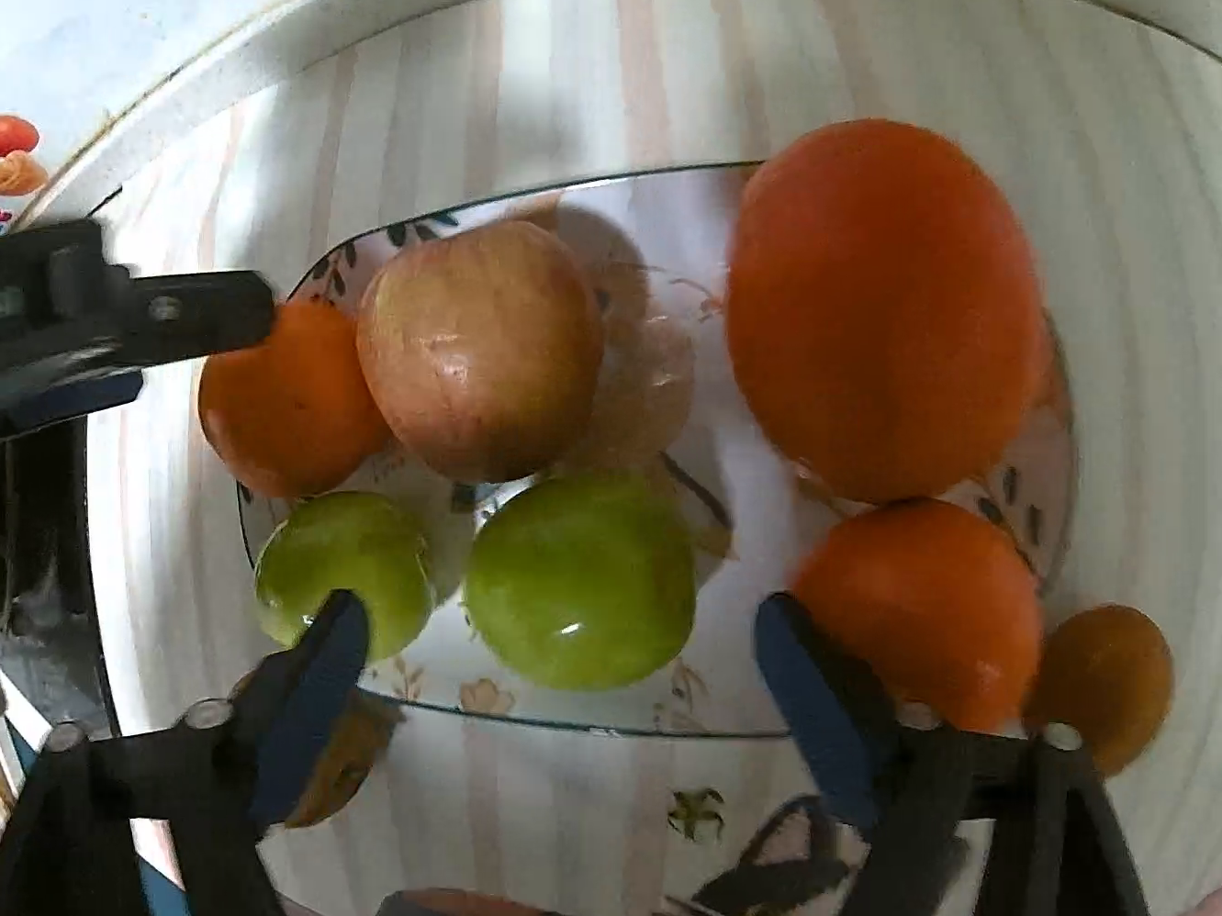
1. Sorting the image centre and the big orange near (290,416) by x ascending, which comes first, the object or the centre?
the object
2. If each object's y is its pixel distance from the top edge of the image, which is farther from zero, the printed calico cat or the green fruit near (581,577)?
the printed calico cat
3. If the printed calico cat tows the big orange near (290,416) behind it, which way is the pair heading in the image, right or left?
right
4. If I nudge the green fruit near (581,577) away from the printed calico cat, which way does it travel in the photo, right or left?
left
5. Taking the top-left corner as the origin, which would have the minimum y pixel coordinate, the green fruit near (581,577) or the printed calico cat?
the green fruit
